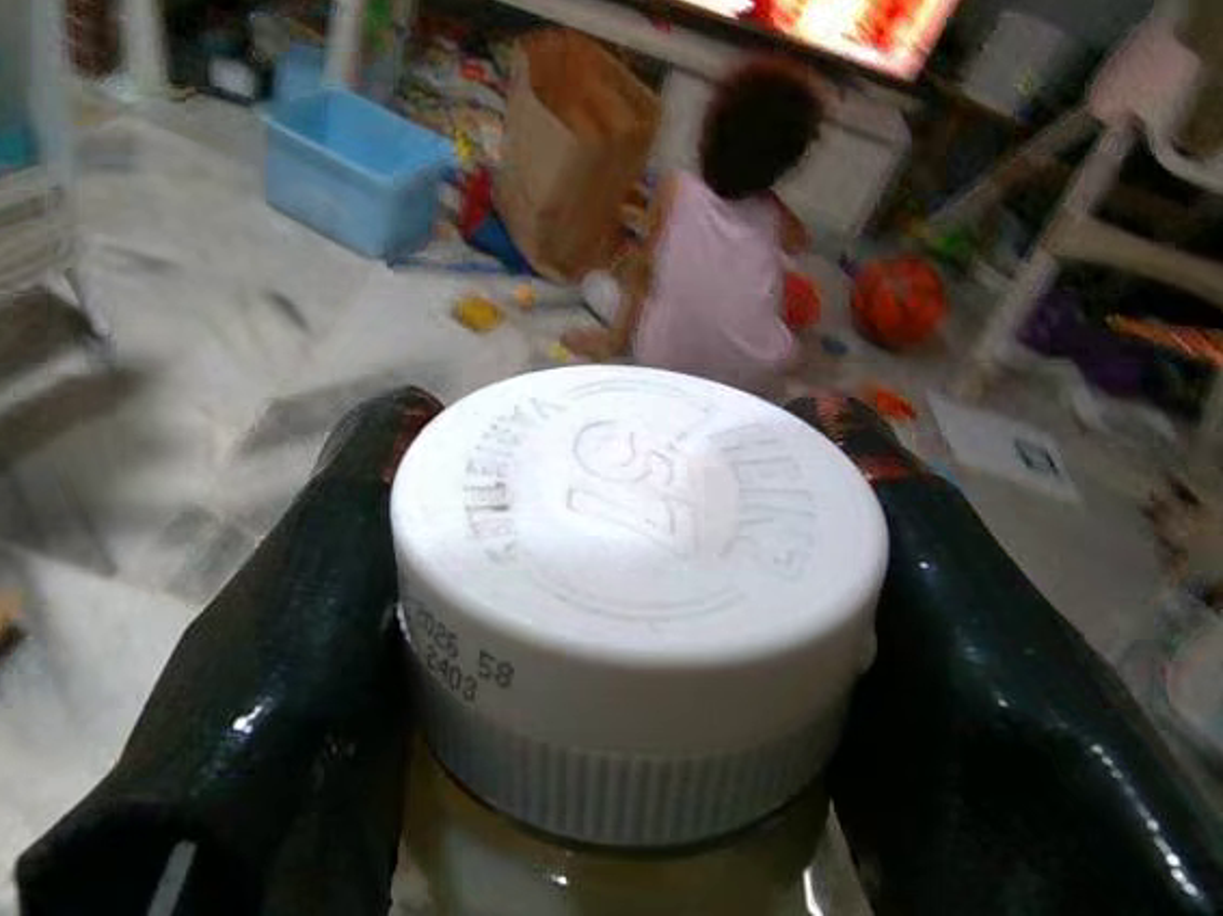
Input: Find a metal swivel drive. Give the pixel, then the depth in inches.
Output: I'd need a view that shows the metal swivel drive, and this one doesn't.
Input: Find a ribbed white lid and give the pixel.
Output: <638, 571>
